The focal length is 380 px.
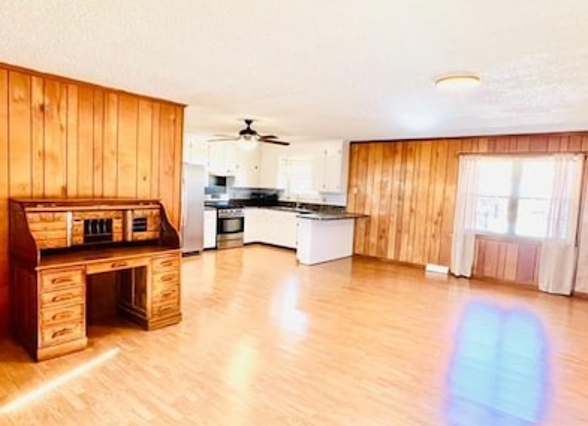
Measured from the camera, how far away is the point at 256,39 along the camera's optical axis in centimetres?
235

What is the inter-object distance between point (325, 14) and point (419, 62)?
1022 mm

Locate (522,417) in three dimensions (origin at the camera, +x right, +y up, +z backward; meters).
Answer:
(1.47, -1.32, -2.57)

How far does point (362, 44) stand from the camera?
2.41 metres

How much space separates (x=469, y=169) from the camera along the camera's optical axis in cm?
631

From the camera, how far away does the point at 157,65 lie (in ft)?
9.39

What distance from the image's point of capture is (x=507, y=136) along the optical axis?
604cm

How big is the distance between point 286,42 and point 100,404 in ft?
8.55

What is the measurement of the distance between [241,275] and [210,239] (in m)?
1.96

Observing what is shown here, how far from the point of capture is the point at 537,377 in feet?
10.3

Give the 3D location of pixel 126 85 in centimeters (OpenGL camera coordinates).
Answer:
(-162, 122, -352)

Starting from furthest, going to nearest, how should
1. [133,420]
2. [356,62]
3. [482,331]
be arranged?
[482,331] > [356,62] > [133,420]

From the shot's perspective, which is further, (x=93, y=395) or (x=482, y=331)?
(x=482, y=331)

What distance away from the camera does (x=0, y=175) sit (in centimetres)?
304

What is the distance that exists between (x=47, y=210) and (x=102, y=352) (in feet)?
4.21

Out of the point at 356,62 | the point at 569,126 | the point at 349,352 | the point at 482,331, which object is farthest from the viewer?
the point at 569,126

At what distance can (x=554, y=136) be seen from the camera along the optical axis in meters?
5.72

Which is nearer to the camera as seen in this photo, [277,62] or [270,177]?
[277,62]

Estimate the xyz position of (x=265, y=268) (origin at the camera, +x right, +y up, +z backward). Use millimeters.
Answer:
(-490, -898, -6180)

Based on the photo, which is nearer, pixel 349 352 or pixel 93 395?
pixel 93 395

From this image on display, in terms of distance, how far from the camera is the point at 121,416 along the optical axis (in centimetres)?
227

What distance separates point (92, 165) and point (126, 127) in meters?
0.54

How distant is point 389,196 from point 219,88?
4.59 m
